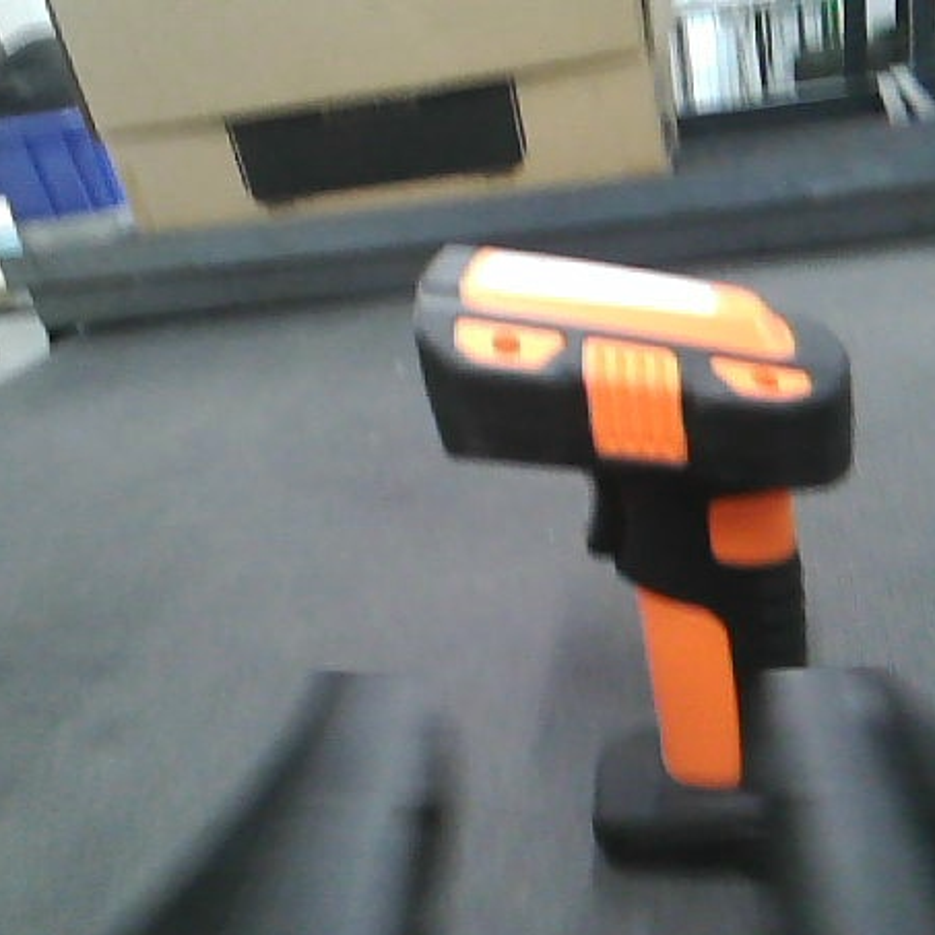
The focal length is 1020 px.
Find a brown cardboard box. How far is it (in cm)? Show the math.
Position in the image: (172, 62)
Edge pixels: (75, 66), (547, 66)
Apparent size = 547 - 75 = 472 px
Physical size ~ 39.5 cm
Depth = focal length * physical size / apparent size = 1020 * 39.5 / 472 = 85.4 cm
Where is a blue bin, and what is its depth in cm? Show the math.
Position in the image: (40, 159)
Edge pixels: (15, 119), (30, 219)
Apparent size = sqrt((30 - 15)**2 + (219 - 119)**2) = 101 px
Physical size ~ 15.3 cm
Depth = focal length * physical size / apparent size = 1020 * 15.3 / 101 = 154.5 cm
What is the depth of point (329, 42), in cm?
82.6
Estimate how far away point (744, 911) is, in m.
0.29
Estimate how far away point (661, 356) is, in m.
0.23
